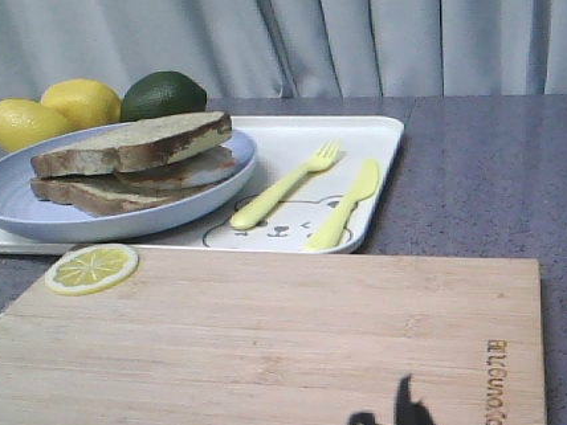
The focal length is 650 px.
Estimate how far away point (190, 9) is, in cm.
74.3
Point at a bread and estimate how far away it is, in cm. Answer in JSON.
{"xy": [151, 143], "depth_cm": 46.8}
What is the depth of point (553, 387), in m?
0.342
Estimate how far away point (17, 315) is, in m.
0.403
